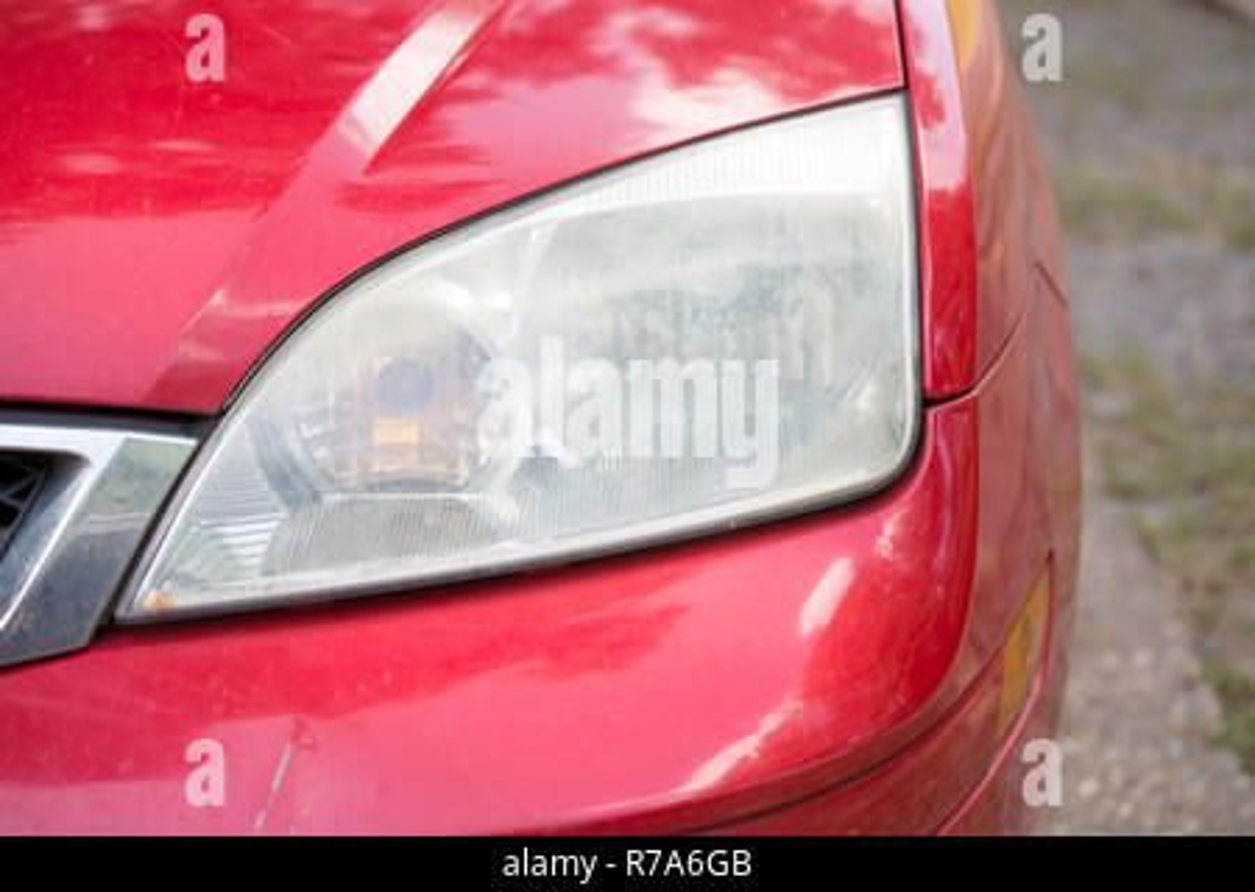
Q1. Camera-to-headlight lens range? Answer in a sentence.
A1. From the lens, the headlight lens is about 107.6 cm away.

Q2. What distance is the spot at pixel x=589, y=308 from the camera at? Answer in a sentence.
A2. In camera coordinates, the spot at pixel x=589, y=308 has a depth of 108.7 cm.

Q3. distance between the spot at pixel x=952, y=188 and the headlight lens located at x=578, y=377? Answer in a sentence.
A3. In the real scene, the spot at pixel x=952, y=188 and the headlight lens located at x=578, y=377 are separated by 23.0 cm, point to point.

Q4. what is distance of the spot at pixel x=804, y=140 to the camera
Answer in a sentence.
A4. From the look of it, the spot at pixel x=804, y=140 is 109.5 cm from the camera.

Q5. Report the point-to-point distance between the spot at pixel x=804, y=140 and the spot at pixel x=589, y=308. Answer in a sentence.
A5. The 3D distance between the spot at pixel x=804, y=140 and the spot at pixel x=589, y=308 comes to 14.9 cm.

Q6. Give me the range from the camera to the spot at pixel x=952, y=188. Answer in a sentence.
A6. The estimated depth of the spot at pixel x=952, y=188 from the camera is 109.7 cm.

